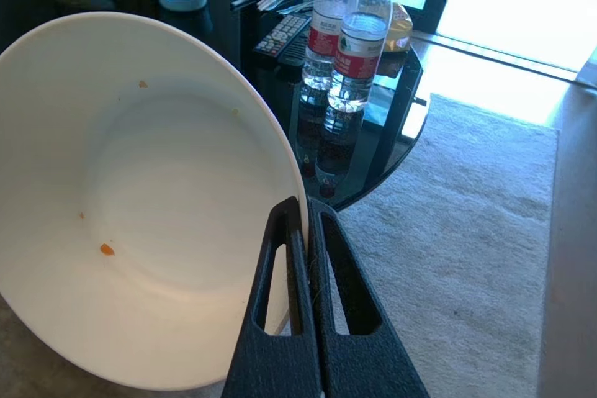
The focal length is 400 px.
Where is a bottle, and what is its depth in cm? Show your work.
Position in the image: (350, 76)
Edge pixels: (337, 48), (378, 58)
Apparent span = sqrt((378 - 337)^2 + (58 - 48)^2) = 42 px
Physical span ≈ 5.9 cm
Depth = focal length * physical span / apparent span = 400 * 5.9 / 42 = 56.2 cm
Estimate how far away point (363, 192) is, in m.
0.53
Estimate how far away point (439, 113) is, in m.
1.42
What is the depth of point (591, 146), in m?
1.34
